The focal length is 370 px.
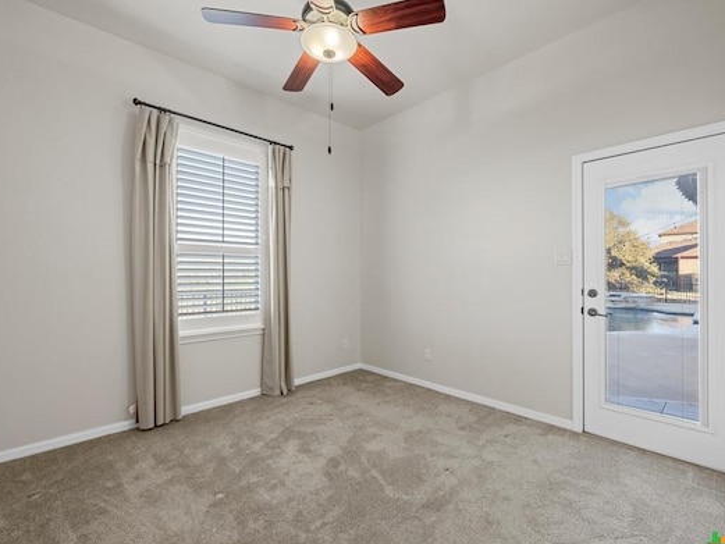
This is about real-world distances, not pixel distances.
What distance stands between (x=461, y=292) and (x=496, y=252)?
0.54 meters

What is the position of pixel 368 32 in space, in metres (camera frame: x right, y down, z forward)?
(0.04, -1.39, 2.18)

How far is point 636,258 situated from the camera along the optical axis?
2.47m

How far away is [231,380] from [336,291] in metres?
1.51

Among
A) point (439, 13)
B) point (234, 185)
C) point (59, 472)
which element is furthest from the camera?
point (234, 185)

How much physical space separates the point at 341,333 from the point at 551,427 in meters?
2.46

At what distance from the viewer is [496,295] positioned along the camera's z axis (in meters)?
3.29

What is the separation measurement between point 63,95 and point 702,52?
4.24 m

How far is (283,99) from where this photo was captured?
12.9 feet

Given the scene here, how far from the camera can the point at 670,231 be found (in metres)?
2.33

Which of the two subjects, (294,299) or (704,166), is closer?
(704,166)

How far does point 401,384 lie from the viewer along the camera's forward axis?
3998 millimetres

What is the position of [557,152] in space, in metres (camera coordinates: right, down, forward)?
(1.56, -0.95, 2.89)

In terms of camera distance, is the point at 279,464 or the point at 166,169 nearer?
the point at 279,464

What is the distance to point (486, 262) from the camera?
11.1 feet

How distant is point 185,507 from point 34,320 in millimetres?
1711

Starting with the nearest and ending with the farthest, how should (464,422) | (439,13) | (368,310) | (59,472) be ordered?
(439,13) < (59,472) < (464,422) < (368,310)

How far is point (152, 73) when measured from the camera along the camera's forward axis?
313 cm

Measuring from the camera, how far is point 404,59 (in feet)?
10.4

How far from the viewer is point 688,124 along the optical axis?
2.25m

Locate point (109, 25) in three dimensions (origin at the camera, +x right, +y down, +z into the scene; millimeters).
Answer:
(-1850, -1809, 2840)

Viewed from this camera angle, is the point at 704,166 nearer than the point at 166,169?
Yes

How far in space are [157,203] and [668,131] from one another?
3708 mm
